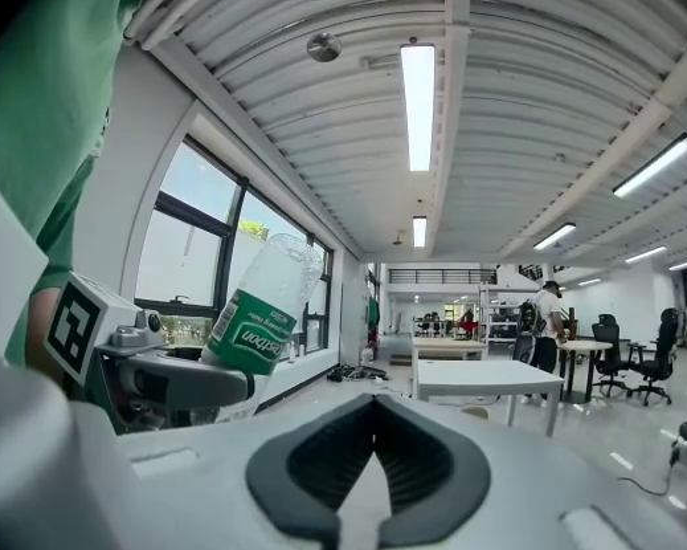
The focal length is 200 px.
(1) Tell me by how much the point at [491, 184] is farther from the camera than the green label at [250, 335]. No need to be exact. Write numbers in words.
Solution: One hundred ninety-four centimetres
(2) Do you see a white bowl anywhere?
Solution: No
